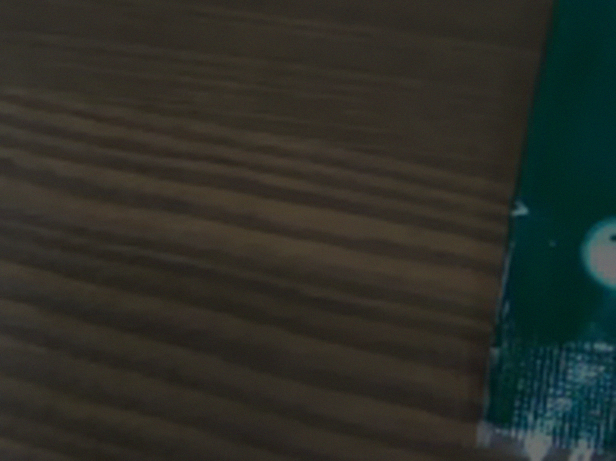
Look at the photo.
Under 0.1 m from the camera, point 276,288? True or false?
false
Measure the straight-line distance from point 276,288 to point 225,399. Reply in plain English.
About 0.026 m.
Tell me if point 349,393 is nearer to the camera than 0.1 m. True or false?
false
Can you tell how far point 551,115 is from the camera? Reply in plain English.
It's about 0.241 m away.
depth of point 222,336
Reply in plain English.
That's 0.216 m.
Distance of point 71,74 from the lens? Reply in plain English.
Estimated at 0.230 m.
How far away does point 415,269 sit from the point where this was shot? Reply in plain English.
Around 0.228 m.
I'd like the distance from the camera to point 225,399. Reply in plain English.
The camera is 0.211 m from point 225,399.
